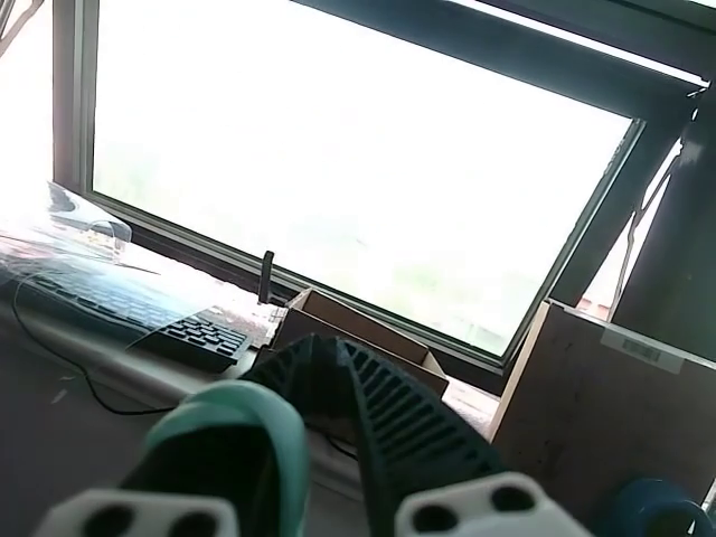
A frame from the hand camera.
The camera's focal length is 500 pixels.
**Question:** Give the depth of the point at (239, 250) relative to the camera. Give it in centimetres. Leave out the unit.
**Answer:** 99.0

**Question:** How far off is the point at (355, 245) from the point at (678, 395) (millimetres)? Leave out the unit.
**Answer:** 585

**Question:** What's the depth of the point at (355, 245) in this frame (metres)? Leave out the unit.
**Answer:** 0.951

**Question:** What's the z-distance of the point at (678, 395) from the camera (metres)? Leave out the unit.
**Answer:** 0.504

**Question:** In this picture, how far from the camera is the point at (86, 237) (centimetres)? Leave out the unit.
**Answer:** 65.8

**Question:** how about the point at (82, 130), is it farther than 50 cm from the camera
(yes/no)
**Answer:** Yes

